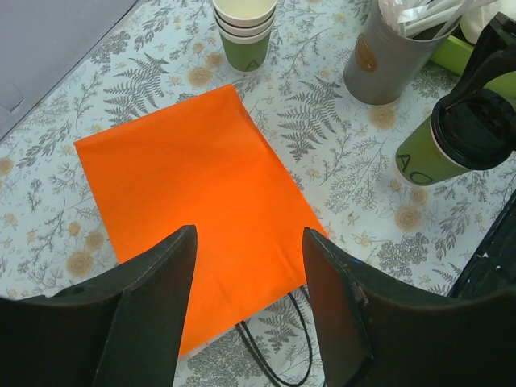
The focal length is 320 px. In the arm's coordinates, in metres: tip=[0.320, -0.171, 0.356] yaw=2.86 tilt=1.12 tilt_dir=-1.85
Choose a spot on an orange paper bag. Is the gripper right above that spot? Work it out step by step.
Orange paper bag: at (192, 163)
Going straight down, the gripper lands at: (250, 257)
Offset right in the image ~ -0.069 m
Offset up in the image ~ 0.108 m
Image right, in the arm's axes = (cos(yaw), sin(yaw)) = (cos(2.86), sin(2.86)) = (-0.961, 0.278)
Image up, in the arm's axes = (-sin(yaw), cos(yaw)) = (-0.278, -0.961)
Move = offset right * image right + offset up * image up = -0.069 * (-0.961, 0.278) + 0.108 * (-0.278, -0.961) = (0.036, -0.123) m
Goal = tip + move = (0.320, -0.171) + (0.036, -0.123) = (0.356, -0.294) m
Distance to move = sqrt(0.036**2 + (-0.123)**2) = 0.128 m
Lined up (within 0.02 m)? 0.128 >= 0.02, so no
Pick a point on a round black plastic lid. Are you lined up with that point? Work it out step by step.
Round black plastic lid: at (472, 131)
Going straight down, the gripper lands at: (250, 257)
Offset right in the image ~ 0.226 m
Offset up in the image ~ 0.125 m
Image right, in the arm's axes = (cos(yaw), sin(yaw)) = (cos(2.86), sin(2.86)) = (-0.961, 0.278)
Image up, in the arm's axes = (-sin(yaw), cos(yaw)) = (-0.278, -0.961)
Move = offset right * image right + offset up * image up = 0.226 * (-0.961, 0.278) + 0.125 * (-0.278, -0.961) = (-0.252, -0.057) m
Goal = tip + move = (0.320, -0.171) + (-0.252, -0.057) = (0.068, -0.228) m
Distance to move = sqrt((-0.252)**2 + (-0.057)**2) = 0.258 m
Lined up (within 0.02 m)? 0.258 >= 0.02, so no
